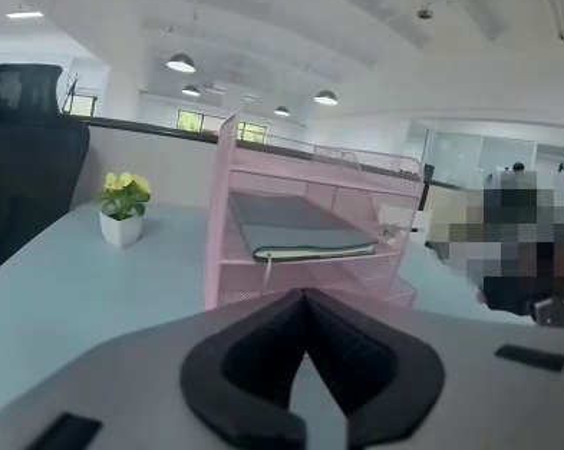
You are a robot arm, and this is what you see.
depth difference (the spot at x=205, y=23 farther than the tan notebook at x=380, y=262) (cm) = No tan notebook in this image
the dark grey notebook at x=299, y=228 range from camera (cm) = 24
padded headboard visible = No
